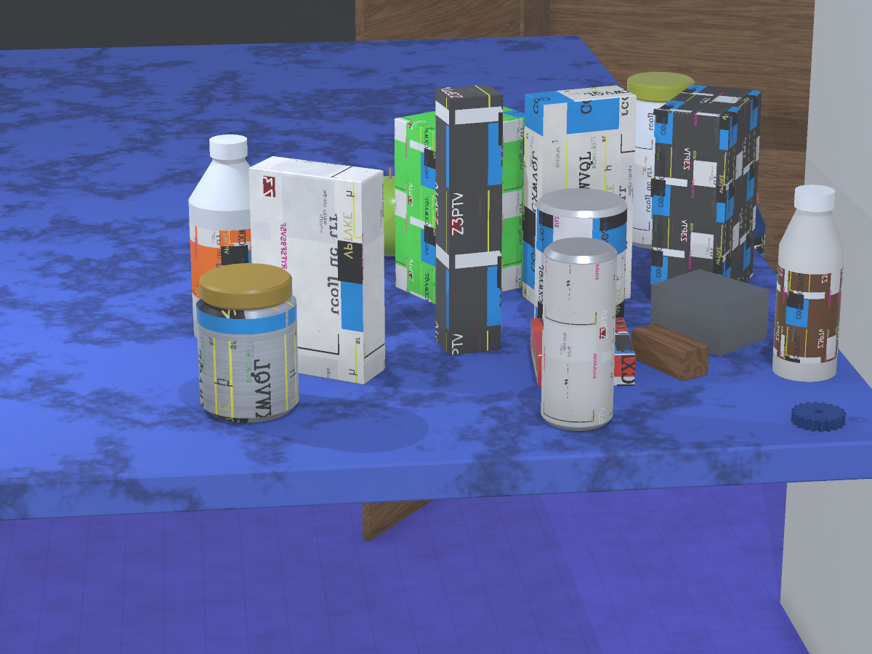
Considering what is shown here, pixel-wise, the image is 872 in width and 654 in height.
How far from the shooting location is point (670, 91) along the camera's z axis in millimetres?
1956

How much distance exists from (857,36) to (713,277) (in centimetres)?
103.4

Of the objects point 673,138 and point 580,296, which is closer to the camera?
point 580,296

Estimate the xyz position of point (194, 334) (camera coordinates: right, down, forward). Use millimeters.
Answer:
(-198, 6, 1793)

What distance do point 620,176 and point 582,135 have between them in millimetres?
53

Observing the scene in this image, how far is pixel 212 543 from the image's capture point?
3406 mm

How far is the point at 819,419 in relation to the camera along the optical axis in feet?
5.24

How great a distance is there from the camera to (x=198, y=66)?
2.71 meters

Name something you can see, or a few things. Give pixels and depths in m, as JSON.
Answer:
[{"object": "bottle", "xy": [809, 289], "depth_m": 1.667}, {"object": "gear", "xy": [818, 416], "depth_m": 1.602}]

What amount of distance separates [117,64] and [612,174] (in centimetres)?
106.2

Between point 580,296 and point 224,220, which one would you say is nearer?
point 580,296

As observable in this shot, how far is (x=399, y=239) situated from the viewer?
6.190 feet

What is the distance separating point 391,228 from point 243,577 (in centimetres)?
144.2

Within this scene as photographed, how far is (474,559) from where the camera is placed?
3349 millimetres

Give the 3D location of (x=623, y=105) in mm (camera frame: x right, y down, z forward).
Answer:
(156, -184, 1816)

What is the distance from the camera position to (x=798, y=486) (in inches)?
121.52

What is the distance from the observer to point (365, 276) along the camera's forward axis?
166.0 cm

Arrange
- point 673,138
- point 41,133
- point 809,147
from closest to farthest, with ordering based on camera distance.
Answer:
point 673,138, point 41,133, point 809,147
